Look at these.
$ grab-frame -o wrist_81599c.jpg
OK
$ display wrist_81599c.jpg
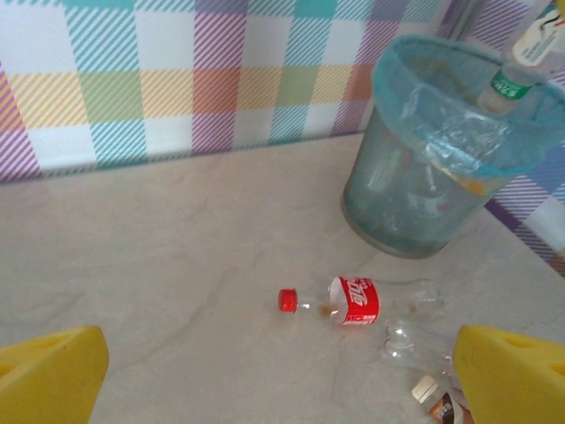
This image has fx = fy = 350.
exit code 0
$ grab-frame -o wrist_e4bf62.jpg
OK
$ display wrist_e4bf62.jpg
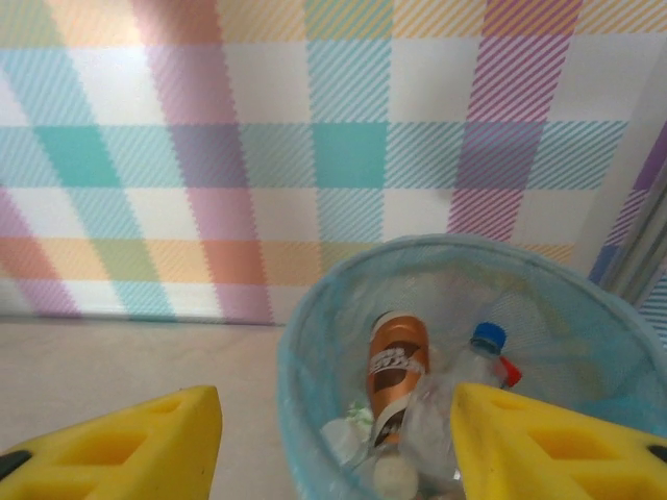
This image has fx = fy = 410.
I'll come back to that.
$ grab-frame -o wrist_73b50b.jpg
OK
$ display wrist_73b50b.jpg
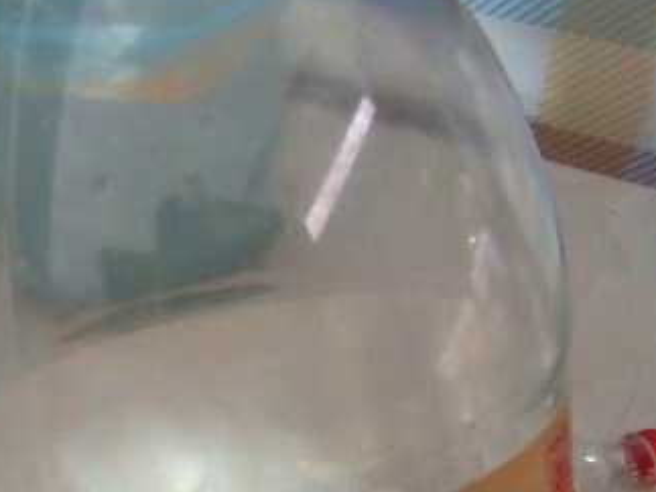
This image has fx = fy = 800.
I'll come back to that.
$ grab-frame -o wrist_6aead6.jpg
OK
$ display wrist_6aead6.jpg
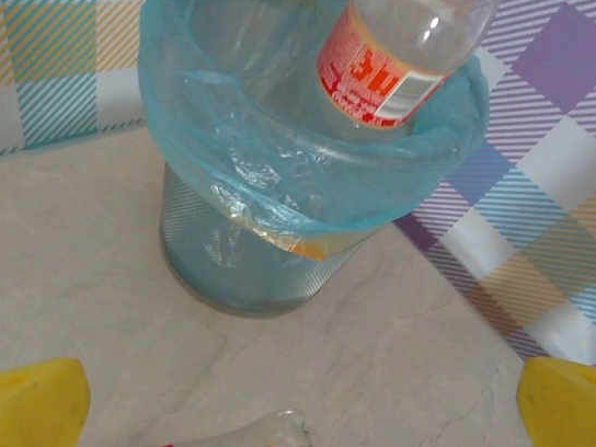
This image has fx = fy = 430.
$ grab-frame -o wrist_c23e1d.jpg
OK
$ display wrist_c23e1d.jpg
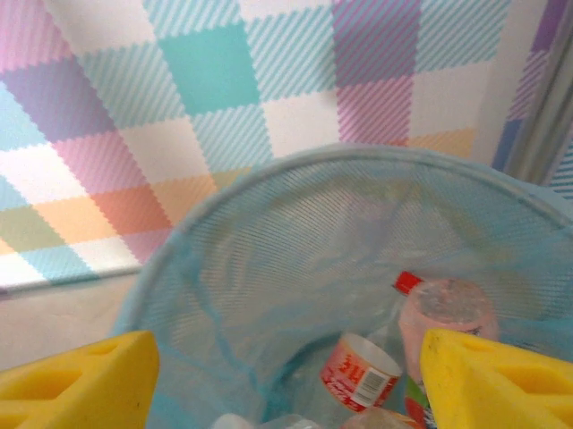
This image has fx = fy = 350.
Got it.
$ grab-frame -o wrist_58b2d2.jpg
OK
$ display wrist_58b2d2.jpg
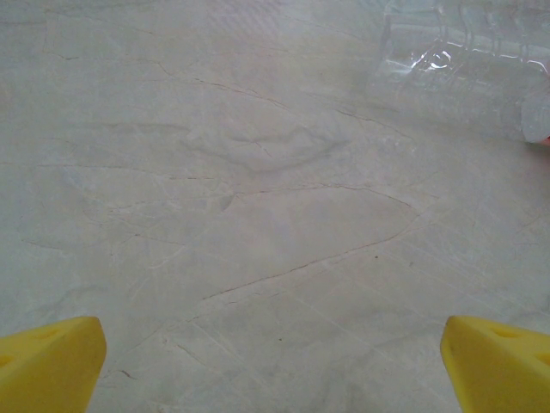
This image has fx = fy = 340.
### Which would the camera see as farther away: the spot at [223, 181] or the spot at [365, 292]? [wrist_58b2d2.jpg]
The spot at [223, 181]

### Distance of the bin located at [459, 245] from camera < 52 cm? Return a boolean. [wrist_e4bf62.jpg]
True

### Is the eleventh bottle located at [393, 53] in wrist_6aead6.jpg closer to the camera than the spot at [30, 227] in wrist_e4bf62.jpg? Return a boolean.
True

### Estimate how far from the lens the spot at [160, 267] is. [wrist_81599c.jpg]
Around 49.7 cm

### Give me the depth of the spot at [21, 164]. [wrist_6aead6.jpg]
Around 48.8 cm

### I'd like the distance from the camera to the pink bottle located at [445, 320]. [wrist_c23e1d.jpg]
Around 26.1 cm

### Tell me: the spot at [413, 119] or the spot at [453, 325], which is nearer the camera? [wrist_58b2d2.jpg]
The spot at [453, 325]

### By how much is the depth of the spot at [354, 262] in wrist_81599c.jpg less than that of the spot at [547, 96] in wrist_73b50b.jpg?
14.5 cm

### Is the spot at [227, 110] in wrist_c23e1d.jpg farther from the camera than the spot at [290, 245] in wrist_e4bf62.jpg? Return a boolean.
False

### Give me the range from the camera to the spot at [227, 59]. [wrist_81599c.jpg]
Around 60.1 cm

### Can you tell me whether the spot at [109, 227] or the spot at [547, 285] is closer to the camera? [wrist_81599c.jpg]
The spot at [109, 227]

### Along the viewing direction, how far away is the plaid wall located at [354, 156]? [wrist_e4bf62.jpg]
Around 49.7 cm

